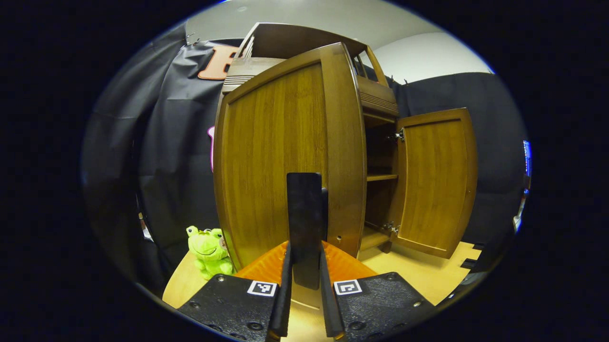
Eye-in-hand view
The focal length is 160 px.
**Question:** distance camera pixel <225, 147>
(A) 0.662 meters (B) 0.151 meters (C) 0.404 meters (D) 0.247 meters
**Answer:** D

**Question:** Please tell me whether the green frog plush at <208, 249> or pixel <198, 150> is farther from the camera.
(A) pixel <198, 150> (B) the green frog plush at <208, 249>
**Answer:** A

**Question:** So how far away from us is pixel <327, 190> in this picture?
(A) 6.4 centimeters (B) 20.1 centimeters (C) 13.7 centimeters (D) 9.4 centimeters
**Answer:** C

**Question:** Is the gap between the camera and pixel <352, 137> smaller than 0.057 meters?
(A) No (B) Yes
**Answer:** A

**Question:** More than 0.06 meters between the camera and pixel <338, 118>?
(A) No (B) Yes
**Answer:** B

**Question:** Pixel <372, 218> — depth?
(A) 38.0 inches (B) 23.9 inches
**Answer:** B

